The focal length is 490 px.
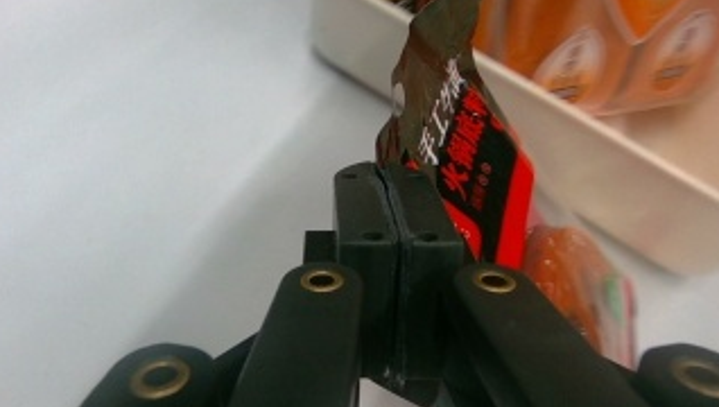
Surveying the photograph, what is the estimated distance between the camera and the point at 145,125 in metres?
0.20

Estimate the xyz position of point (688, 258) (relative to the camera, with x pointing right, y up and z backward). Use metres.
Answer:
(0.134, -0.023, -0.202)

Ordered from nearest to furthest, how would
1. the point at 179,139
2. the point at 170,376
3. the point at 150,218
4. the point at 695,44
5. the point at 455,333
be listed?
1. the point at 170,376
2. the point at 455,333
3. the point at 150,218
4. the point at 179,139
5. the point at 695,44

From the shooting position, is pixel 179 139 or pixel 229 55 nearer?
pixel 179 139

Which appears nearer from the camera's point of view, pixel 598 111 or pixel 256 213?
pixel 256 213

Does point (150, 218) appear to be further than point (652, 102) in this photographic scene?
No

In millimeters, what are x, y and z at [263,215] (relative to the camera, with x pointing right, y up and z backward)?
(-37, -5, -187)

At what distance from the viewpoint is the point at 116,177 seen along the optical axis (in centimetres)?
18.1

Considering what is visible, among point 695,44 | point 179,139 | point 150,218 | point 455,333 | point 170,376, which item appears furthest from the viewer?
point 695,44

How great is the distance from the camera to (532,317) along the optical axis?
0.230ft

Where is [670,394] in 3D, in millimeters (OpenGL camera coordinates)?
(37, -23, -59)

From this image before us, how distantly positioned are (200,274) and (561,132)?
142 mm

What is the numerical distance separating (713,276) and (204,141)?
23.5 centimetres

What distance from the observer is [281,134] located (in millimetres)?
210

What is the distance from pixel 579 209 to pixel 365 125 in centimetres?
10.1

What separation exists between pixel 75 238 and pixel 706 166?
282mm

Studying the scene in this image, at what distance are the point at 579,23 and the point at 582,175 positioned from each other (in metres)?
0.06

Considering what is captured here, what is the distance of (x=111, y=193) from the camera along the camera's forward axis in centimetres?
17.6

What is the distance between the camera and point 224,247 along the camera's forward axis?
0.576 feet

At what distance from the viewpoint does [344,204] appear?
0.10 metres

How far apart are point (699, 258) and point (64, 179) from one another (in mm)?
246

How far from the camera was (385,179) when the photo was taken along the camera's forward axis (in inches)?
4.80

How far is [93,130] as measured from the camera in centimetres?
18.9
